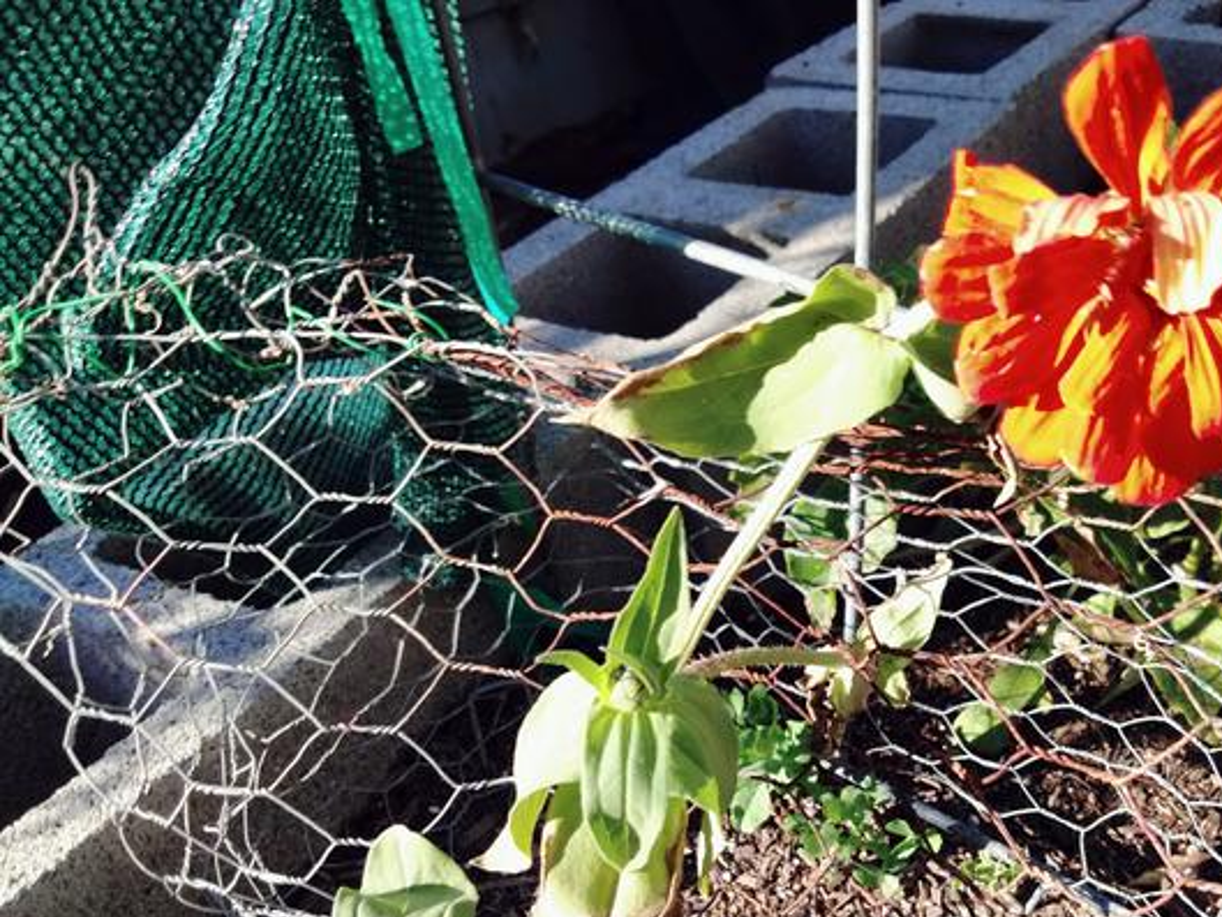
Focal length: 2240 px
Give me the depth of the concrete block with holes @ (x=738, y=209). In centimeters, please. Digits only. 135.2
